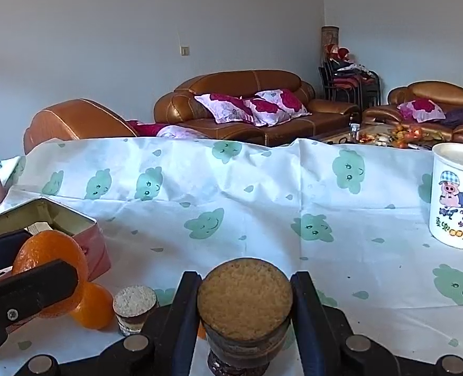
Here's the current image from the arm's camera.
The counter seen at x=398, y=256 and the little layered cup seen at x=134, y=309: which is further from the camera?
Answer:
The counter.
Is the separation between point x=272, y=129 and the camera under 200 inches? True or false?
Answer:
True.
Less than 5 inches from the camera: is that where point x=135, y=317 is? True or false?
Answer:
False.
How far back from the lens is point x=161, y=54 (inches)?
Answer:
108.5 inches.
1.1 inches — is point x=345, y=375 closer than that to the camera? True or false?
Answer:
False.
Point x=398, y=196 nearer to the lens than point x=13, y=202? True or false?
Answer:
True.
